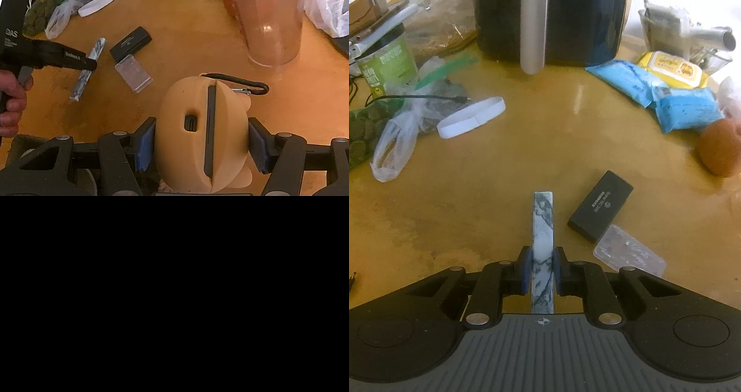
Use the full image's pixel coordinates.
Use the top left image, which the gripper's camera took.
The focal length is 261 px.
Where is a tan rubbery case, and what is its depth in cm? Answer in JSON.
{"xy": [185, 132], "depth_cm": 10.8}
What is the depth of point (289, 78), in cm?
31.2
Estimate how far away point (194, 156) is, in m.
0.104
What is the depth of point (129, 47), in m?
0.402
